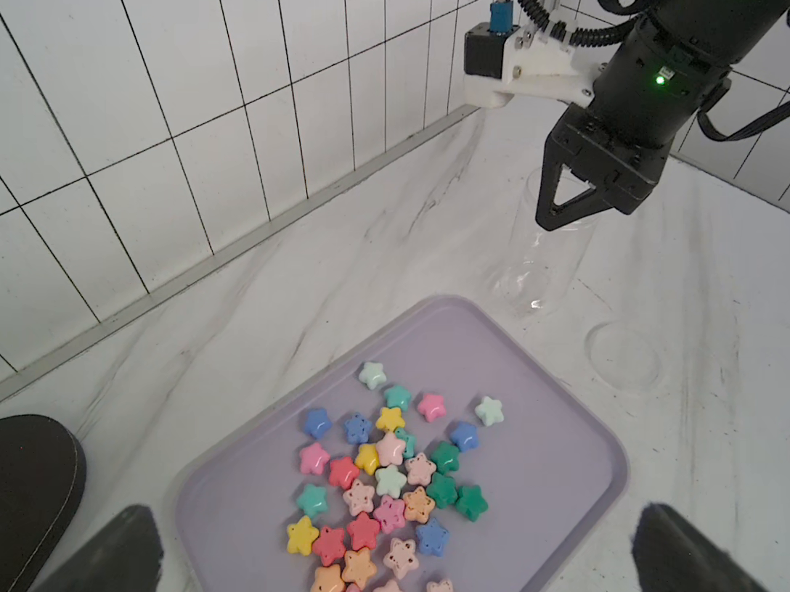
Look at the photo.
The off-center distance of the lilac tray at <547, 463> from the gripper centerline is 127 millimeters right.
Moving straight along its axis, the tool tip reaches the level of the lilac tray at <547, 463> after 212 millimeters.
